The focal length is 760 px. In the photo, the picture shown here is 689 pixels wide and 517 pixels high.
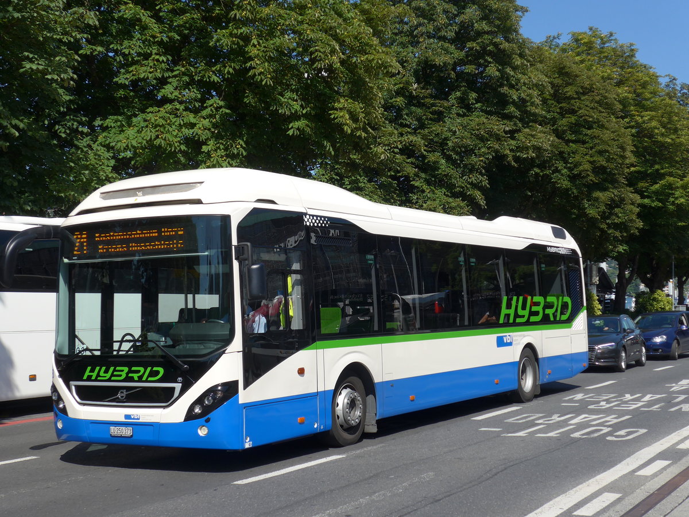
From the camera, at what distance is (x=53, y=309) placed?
43.8 ft

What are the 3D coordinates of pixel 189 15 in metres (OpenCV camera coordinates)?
(-3.49, -5.48, 17.14)

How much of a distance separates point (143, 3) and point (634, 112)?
29.6 m

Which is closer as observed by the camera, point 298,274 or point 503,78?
point 298,274

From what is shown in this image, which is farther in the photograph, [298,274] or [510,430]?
[510,430]

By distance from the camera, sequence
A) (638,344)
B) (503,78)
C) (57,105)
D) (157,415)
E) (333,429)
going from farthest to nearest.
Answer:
(503,78)
(638,344)
(57,105)
(333,429)
(157,415)

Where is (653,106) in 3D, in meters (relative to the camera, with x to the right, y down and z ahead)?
(16.46, -8.09, 40.50)

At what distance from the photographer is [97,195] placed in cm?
845

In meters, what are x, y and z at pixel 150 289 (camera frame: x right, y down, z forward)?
(-1.97, 0.31, 7.73)

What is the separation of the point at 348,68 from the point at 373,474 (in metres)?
12.4

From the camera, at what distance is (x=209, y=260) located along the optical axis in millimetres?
7535

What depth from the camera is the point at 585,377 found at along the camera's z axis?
18953 mm

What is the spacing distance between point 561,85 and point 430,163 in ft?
35.0

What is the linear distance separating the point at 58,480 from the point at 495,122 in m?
21.5

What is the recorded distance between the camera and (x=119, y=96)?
17641mm

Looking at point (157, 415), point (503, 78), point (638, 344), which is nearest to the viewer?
point (157, 415)

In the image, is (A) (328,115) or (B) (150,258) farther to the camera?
(A) (328,115)

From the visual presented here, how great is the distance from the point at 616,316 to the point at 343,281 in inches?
597

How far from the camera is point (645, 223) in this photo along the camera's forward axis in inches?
1651

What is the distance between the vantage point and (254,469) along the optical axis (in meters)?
7.93

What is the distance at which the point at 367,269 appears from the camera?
32.0 feet

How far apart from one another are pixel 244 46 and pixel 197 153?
101 inches

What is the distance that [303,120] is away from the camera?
56.3 feet
